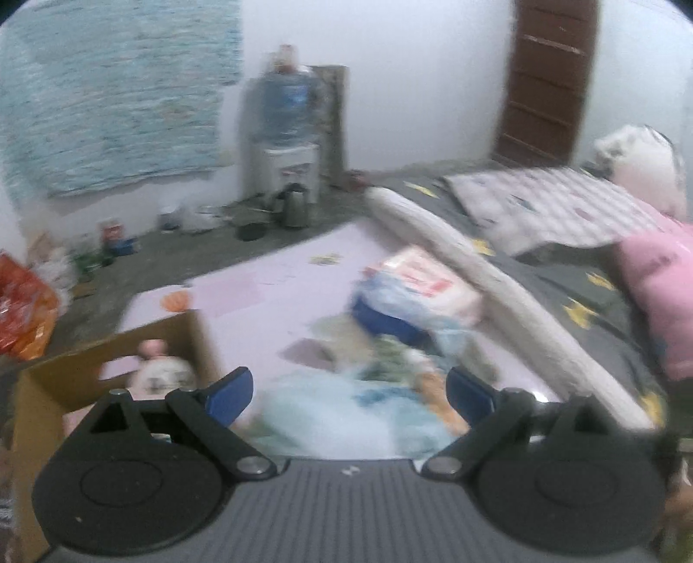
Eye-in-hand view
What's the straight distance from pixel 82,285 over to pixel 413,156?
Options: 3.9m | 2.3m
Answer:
2.3m
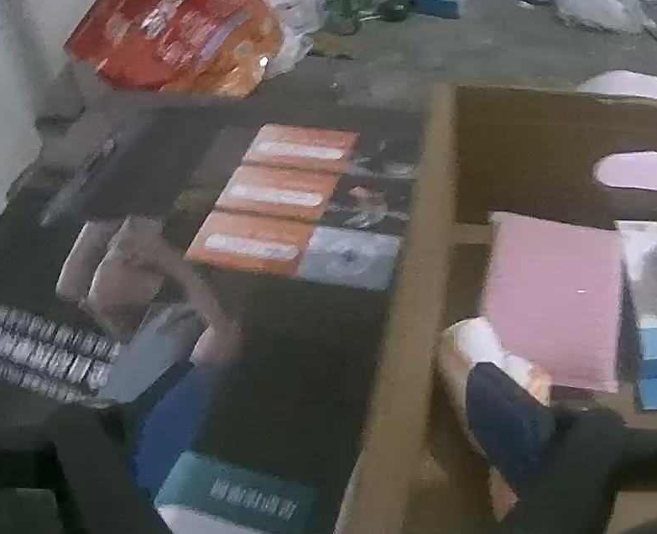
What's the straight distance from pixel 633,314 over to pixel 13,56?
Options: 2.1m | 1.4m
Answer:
1.4m
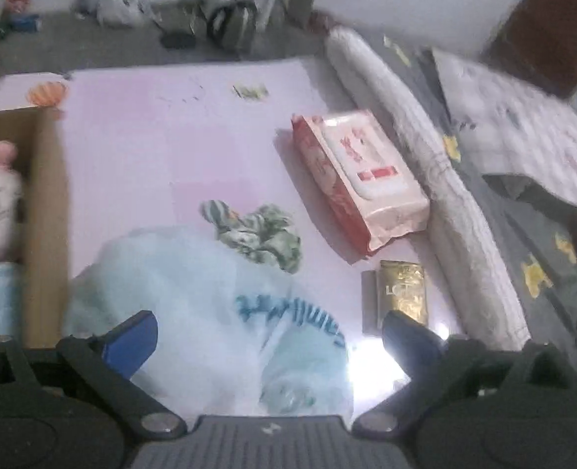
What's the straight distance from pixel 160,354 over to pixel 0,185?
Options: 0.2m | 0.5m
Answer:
0.2m
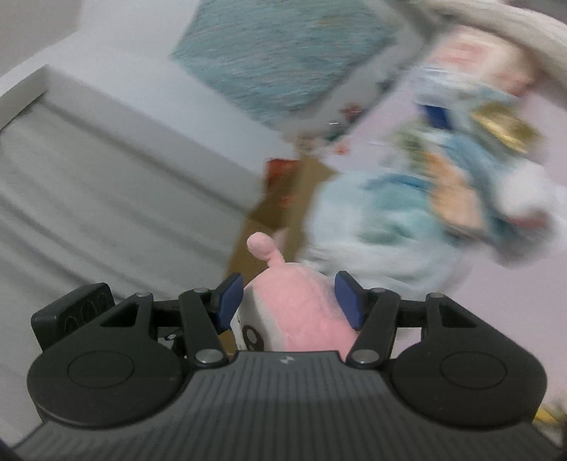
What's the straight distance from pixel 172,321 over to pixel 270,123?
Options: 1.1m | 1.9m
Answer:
1.9m
